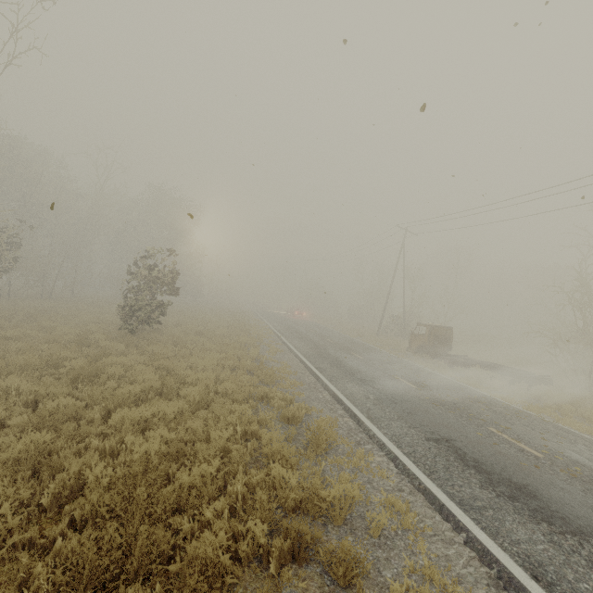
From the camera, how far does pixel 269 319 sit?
34375 mm

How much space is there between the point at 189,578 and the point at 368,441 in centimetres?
528

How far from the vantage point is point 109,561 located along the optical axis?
11.3 feet

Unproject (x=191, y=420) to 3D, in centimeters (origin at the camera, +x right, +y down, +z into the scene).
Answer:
(-248, 292, 699)

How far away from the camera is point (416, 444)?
7.10 metres

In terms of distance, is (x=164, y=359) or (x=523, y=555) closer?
(x=523, y=555)

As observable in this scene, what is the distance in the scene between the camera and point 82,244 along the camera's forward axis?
89.4 ft

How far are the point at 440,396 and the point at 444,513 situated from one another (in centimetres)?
696

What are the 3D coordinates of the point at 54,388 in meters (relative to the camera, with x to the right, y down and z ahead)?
(-5.91, 2.25, 7.23)

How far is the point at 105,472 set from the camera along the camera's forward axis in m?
4.54

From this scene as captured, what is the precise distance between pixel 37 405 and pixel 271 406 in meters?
5.93

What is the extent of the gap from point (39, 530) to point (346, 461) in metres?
5.08

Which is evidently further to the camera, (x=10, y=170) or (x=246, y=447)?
(x=10, y=170)

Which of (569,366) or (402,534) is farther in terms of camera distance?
(569,366)

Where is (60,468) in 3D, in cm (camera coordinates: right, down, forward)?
(-382, 279, 481)

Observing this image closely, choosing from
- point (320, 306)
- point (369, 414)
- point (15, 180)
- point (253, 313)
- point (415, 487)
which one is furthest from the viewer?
point (320, 306)

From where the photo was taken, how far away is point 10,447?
5.01m

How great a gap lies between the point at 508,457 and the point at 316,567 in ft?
18.4

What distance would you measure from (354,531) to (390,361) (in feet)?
44.2

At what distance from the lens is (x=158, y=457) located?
5387mm

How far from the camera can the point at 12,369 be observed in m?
8.30

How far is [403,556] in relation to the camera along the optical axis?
408 centimetres

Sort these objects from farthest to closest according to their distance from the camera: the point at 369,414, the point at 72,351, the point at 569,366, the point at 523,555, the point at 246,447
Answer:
the point at 569,366 → the point at 72,351 → the point at 369,414 → the point at 246,447 → the point at 523,555
